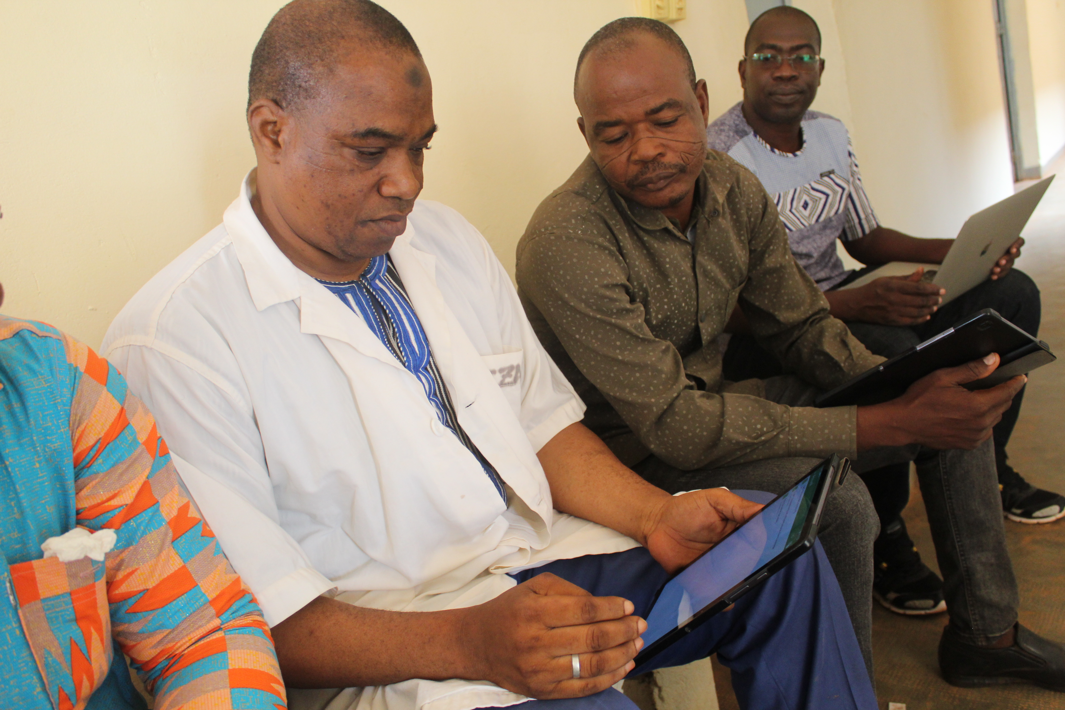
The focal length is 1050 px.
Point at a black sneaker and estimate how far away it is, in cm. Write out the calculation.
Pixel: (904, 575)
Edge pixels: (881, 530), (924, 614)
Apparent size = sqrt((924 - 881)^2 + (614 - 530)^2) = 94 px
Physical size ≈ 14.2 cm
Distance from the camera = focal length * physical size / apparent size = 1050 * 14.2 / 94 = 158.6 cm
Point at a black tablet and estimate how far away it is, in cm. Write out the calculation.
Pixel: (947, 356)
Edge pixels: (817, 398), (1045, 343)
Apparent size = sqrt((1045 - 817)^2 + (398 - 343)^2) = 235 px
Physical size ≈ 28.0 cm
Distance from the camera = focal length * physical size / apparent size = 1050 * 28.0 / 235 = 125.1 cm
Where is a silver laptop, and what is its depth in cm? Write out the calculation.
Pixel: (972, 246)
Edge pixels: (840, 288), (1053, 178)
Apparent size = sqrt((1053 - 840)^2 + (288 - 178)^2) = 240 px
Physical size ≈ 37.6 cm
Distance from the camera = focal length * physical size / apparent size = 1050 * 37.6 / 240 = 164.5 cm
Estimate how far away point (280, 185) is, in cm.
106.7
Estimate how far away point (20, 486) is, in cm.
84.2
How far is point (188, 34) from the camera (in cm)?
122.6
